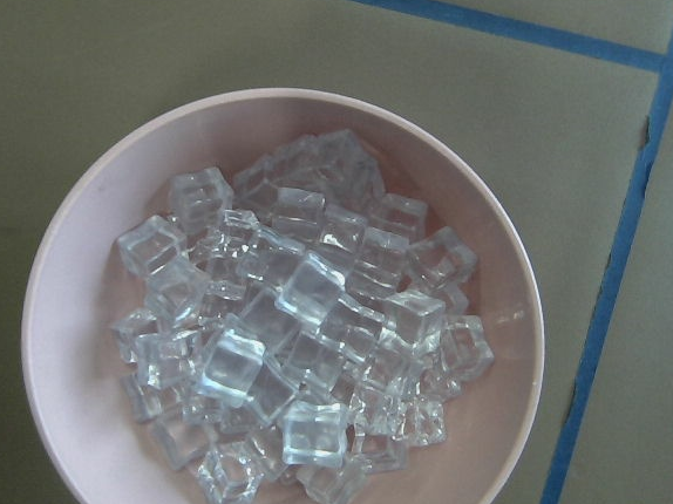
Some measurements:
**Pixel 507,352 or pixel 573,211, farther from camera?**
pixel 573,211

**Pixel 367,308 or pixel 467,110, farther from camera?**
pixel 467,110

